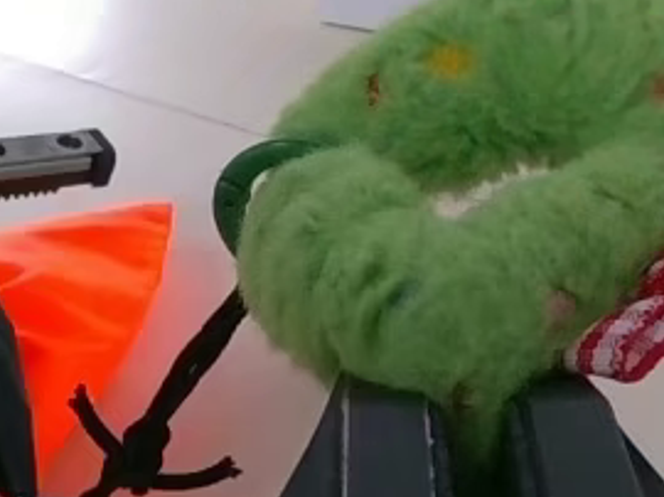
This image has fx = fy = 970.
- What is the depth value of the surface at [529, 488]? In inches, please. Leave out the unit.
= 2.8
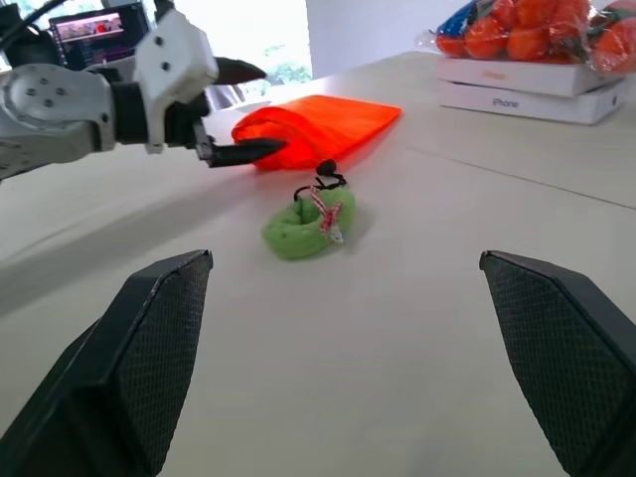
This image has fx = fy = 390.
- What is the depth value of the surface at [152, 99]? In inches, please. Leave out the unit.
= 11.1
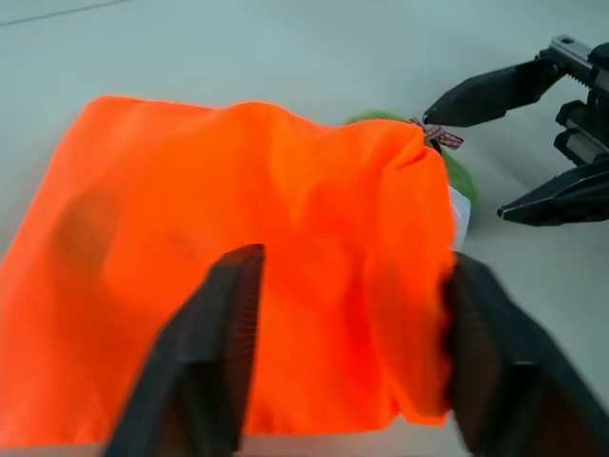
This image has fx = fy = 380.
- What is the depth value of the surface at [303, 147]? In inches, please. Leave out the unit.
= 5.2
